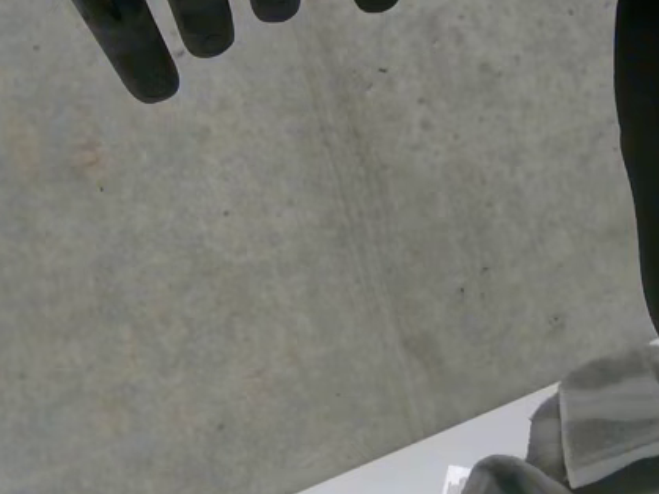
closest to cam between the surface at x=46, y=257 and the surface at x=574, y=22?
Answer:
The surface at x=46, y=257
